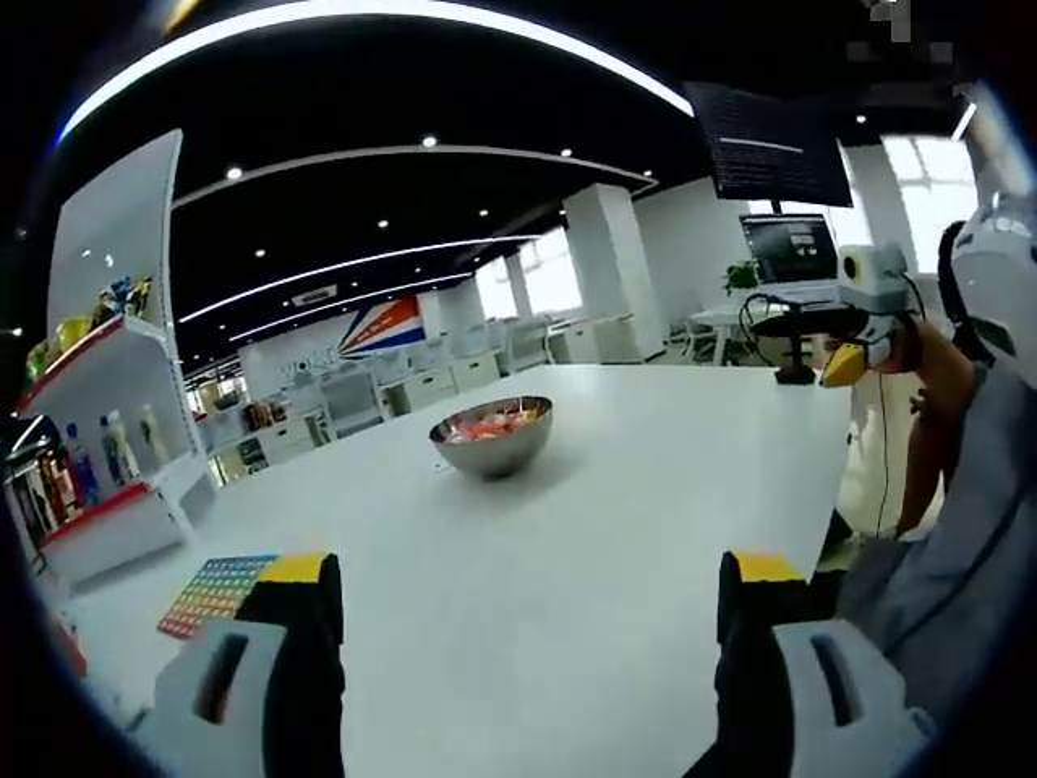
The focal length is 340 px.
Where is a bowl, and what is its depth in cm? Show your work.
Position in the image: (503, 454)
Edges: (443, 457), (552, 420)
Size in pixels = sqrt((552 - 443)**2 + (457 - 420)**2) = 115 px
Real size ~ 16.9 cm
Depth = focal length * real size / size in pixels = 340 * 16.9 / 115 = 50.0 cm
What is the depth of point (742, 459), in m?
0.387
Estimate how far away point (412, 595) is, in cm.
29.2
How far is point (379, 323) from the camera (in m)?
5.859
